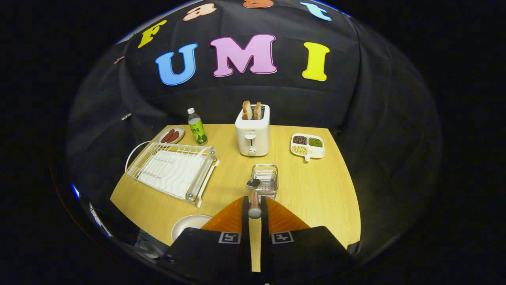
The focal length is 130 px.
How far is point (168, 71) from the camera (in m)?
0.501
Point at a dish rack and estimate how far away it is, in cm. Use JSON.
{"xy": [172, 167], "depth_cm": 46.2}
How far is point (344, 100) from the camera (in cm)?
64.2
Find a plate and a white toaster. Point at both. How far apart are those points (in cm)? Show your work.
Plate: at (194, 221), depth ≈ 29.0 cm
White toaster: at (252, 129), depth ≈ 41.9 cm
Difference across the image ≈ 35.8 cm
Depth difference = 41.9 - 29.0 = 12.9 cm
Distance = √(difference across the image² + depth difference²) = √(35.8² + 12.9²) = 38.1 cm
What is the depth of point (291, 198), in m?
0.358
